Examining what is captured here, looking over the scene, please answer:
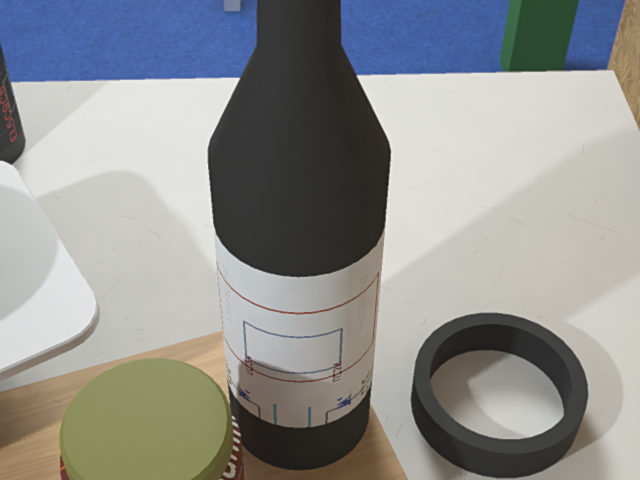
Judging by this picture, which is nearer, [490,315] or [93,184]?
[490,315]

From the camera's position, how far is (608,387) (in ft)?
1.815

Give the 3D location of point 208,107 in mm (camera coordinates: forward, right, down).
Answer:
(726, -82, -98)

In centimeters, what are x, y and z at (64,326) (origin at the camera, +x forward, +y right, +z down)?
(47.7, -12.4, 4.2)

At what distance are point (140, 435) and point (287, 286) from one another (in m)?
0.084

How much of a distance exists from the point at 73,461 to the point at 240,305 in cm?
10.0

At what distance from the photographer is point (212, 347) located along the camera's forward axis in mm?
568

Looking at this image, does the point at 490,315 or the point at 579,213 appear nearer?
the point at 490,315

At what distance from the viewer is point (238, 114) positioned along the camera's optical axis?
1.239ft

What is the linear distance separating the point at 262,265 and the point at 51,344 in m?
0.129

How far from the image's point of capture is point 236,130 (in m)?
0.379

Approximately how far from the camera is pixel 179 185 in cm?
66.6

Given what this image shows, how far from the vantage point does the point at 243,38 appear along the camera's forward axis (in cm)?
239.8

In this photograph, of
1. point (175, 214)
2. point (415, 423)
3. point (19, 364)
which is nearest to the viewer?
point (19, 364)

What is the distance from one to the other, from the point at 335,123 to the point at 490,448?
212 millimetres

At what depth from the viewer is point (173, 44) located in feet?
7.797

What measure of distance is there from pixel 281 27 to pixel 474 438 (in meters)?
0.251

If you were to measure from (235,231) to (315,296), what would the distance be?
0.147 ft

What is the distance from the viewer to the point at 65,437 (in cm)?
38.2

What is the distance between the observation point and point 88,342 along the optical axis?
22.47 inches

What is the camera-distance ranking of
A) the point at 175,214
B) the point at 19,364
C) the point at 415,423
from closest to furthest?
1. the point at 19,364
2. the point at 415,423
3. the point at 175,214

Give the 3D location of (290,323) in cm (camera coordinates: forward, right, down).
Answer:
(42.7, -1.3, 3.6)

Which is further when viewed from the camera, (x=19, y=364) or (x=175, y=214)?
(x=175, y=214)
